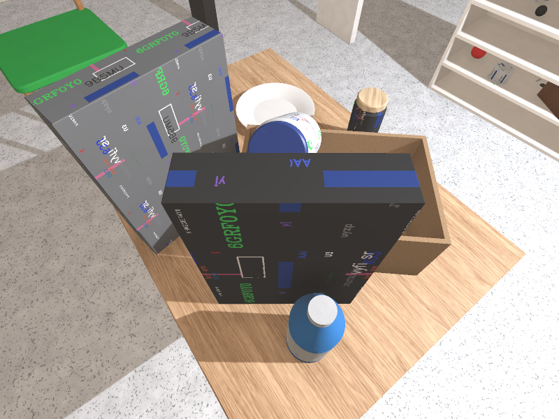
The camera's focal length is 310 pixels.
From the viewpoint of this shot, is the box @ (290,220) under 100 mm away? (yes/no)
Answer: No
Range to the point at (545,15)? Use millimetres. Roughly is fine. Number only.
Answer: 1368
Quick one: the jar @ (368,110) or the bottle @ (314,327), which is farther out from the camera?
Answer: jar
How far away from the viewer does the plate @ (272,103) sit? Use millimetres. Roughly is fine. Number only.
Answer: 731
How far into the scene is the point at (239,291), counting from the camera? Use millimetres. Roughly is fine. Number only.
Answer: 431
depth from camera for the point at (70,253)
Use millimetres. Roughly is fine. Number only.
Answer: 1261
